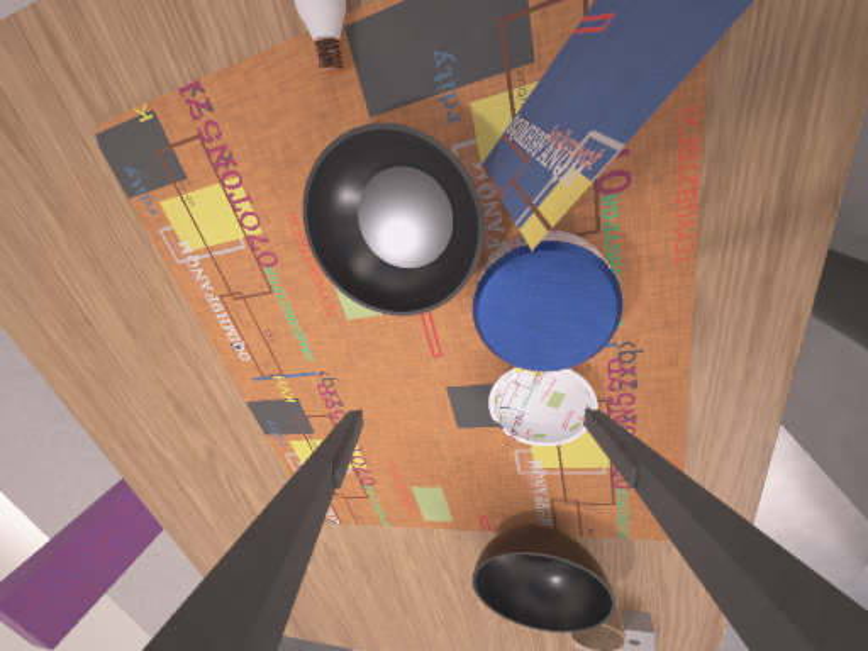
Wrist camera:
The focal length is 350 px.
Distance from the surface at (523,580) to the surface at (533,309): 12.4 inches
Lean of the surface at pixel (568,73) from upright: 19°
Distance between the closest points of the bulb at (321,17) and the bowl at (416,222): 1.4 inches
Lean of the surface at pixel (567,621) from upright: 13°
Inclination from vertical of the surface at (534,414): 88°
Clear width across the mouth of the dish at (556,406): 2.8 inches
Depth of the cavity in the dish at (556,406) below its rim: 0.5 inches
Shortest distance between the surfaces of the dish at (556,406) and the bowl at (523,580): 3.5 inches
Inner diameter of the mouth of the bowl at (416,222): 4.0 inches
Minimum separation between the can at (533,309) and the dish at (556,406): 0.2 inches
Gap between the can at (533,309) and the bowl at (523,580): 6.6 inches
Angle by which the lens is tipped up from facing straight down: 30°
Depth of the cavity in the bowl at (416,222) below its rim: 1.2 inches
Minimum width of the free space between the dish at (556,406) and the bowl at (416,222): 3.0 inches
